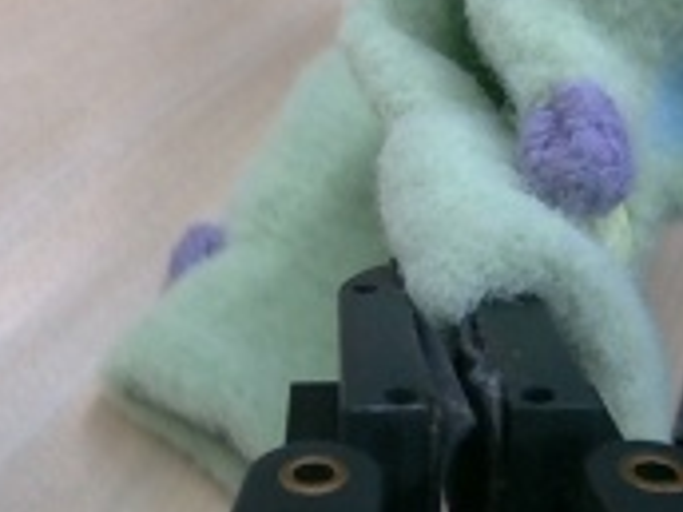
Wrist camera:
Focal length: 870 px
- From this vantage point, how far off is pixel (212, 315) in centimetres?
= 14.5
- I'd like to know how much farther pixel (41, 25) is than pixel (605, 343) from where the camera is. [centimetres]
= 9.8
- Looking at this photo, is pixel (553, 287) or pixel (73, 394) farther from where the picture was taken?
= pixel (73, 394)
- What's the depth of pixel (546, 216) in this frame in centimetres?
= 9.4
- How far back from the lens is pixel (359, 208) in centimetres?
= 16.9
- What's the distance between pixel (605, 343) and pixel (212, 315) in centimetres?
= 7.1
